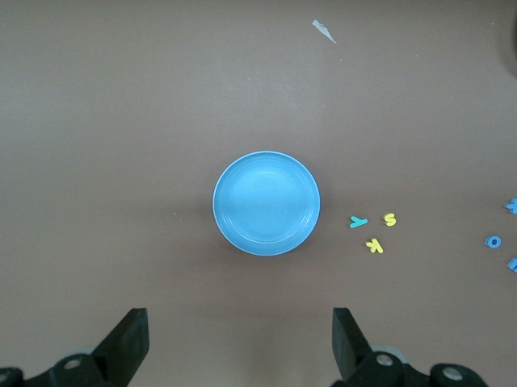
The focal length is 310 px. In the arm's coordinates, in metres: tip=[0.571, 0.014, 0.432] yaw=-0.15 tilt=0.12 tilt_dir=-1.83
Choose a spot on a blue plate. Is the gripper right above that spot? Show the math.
Blue plate: at (266, 193)
Spot straight below the gripper: (258, 182)
Error right in the image: about 0.014 m
Error up in the image: about -0.022 m
Image right, in the arm's axes = (cos(yaw), sin(yaw)) = (cos(-0.15), sin(-0.15)) = (0.989, -0.149)
Image up, in the arm's axes = (-sin(yaw), cos(yaw)) = (0.149, 0.989)
Move = error right * image right + error up * image up = 0.014 * (0.989, -0.149) + (-0.022) * (0.149, 0.989) = (0.011, -0.024) m
New position = tip + move = (0.571, 0.014) + (0.011, -0.024) = (0.582, -0.010) m
Length of the move = sqrt(0.011^2 + (-0.024)^2) = 0.026 m
Lined up (within 0.02 m)? 0.026 >= 0.02, so no
